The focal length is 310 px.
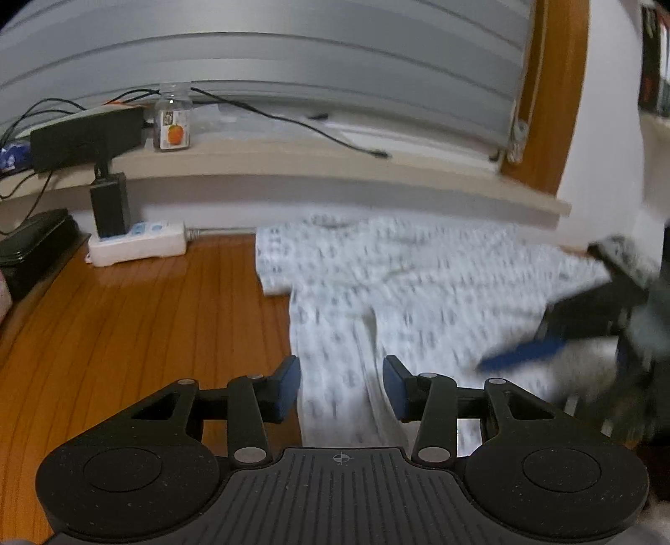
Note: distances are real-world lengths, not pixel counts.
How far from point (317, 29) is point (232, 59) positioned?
0.13 m

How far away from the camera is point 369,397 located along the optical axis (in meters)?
0.21

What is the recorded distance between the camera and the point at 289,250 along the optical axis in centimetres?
34.2

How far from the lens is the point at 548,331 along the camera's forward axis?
18.4cm

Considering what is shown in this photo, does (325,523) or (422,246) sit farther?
(422,246)

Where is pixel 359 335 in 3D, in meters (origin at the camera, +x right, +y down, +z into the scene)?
(0.015, 0.041, 0.254)

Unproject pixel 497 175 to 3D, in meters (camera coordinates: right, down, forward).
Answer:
(0.306, -0.213, 0.534)

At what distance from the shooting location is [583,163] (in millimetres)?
511

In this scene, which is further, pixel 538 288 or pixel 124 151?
pixel 538 288

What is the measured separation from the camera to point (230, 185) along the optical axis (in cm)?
37.9

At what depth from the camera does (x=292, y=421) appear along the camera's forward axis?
184 mm

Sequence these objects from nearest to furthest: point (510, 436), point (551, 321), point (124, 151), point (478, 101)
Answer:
point (510, 436) < point (551, 321) < point (124, 151) < point (478, 101)

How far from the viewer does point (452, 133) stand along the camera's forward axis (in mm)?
508

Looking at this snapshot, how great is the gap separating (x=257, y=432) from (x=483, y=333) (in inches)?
10.24

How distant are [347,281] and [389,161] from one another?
7.34 inches

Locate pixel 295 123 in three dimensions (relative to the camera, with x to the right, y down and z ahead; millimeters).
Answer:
(-63, -224, 393)

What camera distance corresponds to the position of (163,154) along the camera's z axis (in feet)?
0.98

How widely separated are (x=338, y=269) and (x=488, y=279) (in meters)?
0.19

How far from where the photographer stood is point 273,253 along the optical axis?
0.34 m

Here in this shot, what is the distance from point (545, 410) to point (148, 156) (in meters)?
0.40

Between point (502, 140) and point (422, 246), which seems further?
point (502, 140)

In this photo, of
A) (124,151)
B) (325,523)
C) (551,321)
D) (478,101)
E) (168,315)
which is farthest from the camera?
(478,101)

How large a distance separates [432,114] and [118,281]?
52.2 cm
